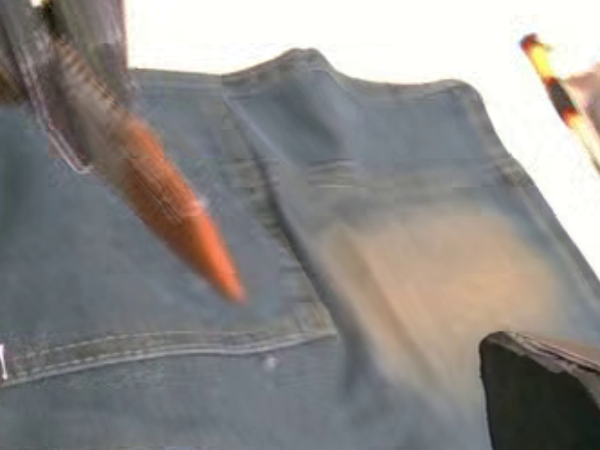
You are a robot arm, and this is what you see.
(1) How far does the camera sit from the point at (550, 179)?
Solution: 513 millimetres
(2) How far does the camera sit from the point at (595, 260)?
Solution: 475 millimetres
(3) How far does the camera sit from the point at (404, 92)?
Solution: 472 millimetres
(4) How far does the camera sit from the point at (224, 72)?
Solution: 408 millimetres
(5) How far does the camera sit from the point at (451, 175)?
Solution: 449 millimetres
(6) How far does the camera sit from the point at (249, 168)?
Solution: 350 millimetres
